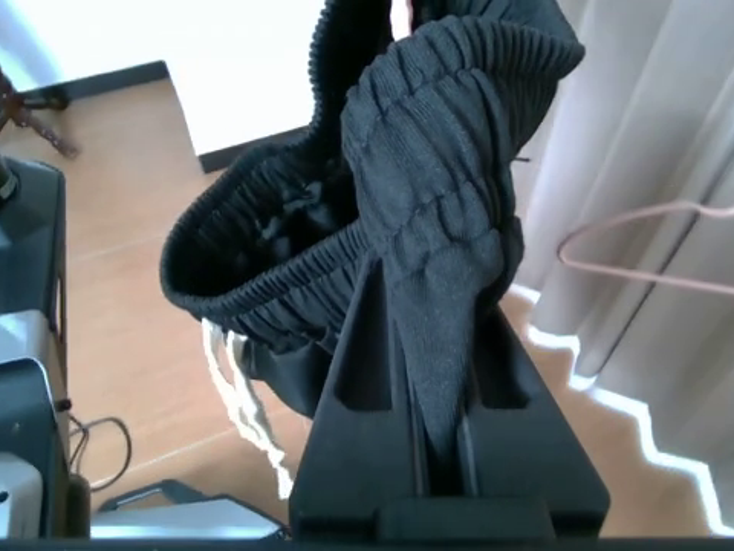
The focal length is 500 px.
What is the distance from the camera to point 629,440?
1.293 m

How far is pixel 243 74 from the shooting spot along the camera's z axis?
1.823 m

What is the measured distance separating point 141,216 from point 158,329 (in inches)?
20.77

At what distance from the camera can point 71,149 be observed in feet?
6.587

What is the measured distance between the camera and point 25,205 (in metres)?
0.496

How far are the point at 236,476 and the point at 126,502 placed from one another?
0.992 feet

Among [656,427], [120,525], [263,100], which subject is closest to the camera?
[120,525]

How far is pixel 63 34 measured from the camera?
2.039m

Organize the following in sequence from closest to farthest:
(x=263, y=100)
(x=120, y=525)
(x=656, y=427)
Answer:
(x=120, y=525) < (x=656, y=427) < (x=263, y=100)

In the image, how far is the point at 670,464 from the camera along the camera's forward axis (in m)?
1.250

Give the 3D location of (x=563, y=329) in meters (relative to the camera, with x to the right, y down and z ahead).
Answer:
(0.589, 0.163, 1.451)

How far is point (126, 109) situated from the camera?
2259 millimetres

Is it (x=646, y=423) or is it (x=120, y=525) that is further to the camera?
(x=646, y=423)

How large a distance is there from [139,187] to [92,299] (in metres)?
0.539

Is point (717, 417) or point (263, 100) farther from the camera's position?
point (263, 100)

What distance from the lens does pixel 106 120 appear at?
2203 mm

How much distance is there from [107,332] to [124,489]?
0.487m

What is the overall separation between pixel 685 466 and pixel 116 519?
4.389 ft

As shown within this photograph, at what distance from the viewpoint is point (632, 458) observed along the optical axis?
4.136ft

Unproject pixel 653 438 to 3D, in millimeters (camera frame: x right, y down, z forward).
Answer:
(773, 439, 1291)

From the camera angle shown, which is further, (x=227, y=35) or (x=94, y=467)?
(x=227, y=35)

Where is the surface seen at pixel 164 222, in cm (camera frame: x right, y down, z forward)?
(-72.8, -19.0, 177.9)

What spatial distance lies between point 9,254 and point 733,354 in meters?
1.234
